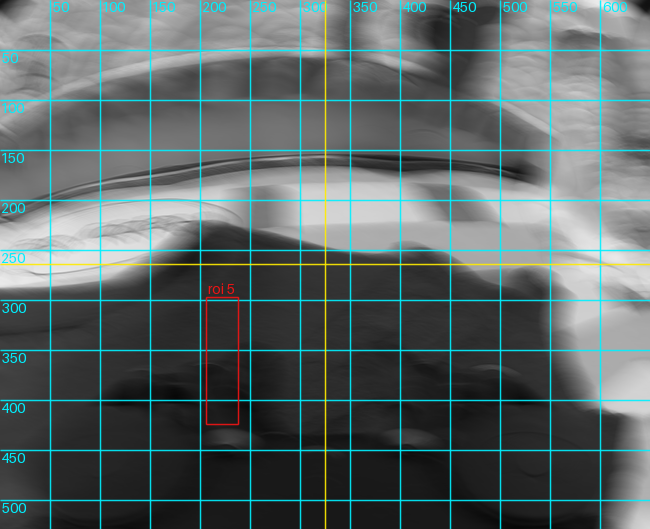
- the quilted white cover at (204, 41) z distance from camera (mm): 206
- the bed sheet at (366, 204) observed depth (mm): 282
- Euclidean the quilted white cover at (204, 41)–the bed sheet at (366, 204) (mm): 230
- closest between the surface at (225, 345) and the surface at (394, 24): surface at (225, 345)
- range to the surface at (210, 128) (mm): 285
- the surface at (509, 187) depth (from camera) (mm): 332
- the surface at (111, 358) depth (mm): 120
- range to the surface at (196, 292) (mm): 144
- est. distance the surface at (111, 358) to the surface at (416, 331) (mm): 149
